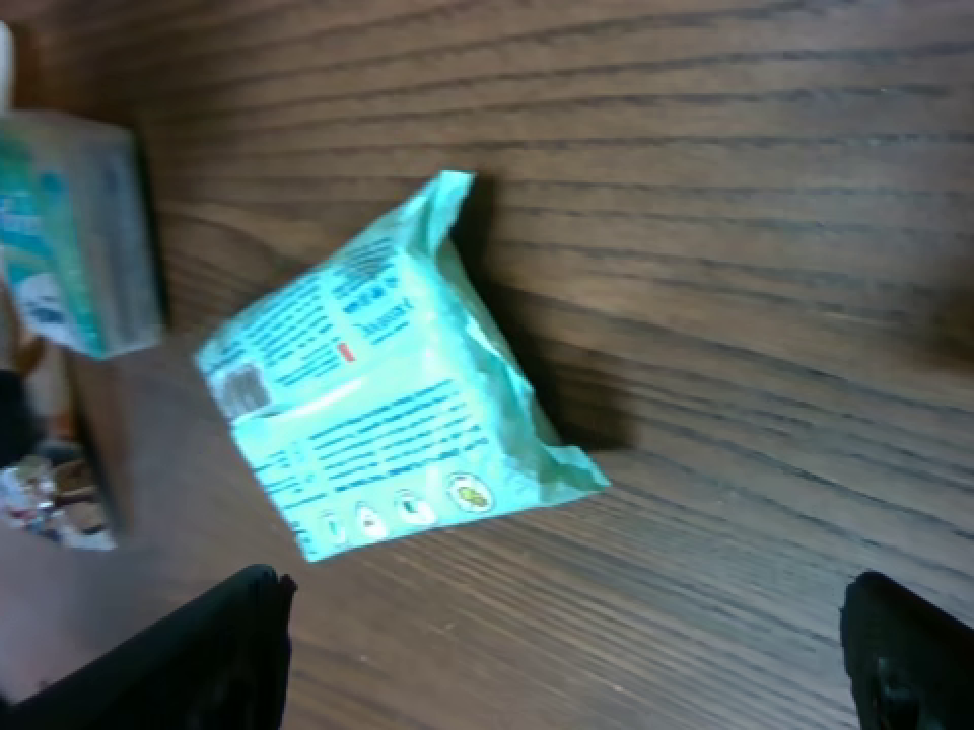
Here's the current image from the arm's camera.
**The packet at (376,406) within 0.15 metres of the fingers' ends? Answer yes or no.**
Yes.

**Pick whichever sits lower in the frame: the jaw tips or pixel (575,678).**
Pixel (575,678).

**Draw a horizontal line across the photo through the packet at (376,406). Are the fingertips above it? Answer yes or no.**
No.

